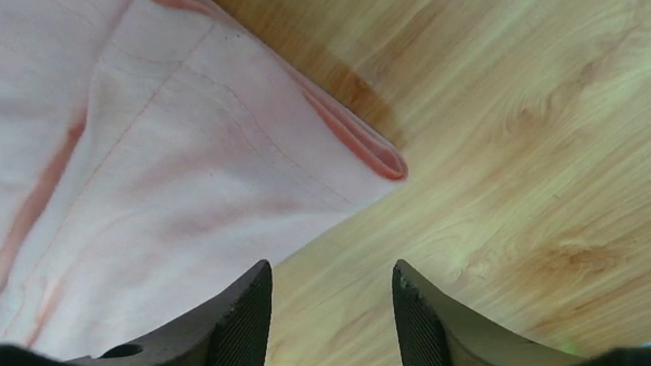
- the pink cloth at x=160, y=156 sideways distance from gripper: Left: 0.055 meters
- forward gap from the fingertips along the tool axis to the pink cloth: 0.021 meters
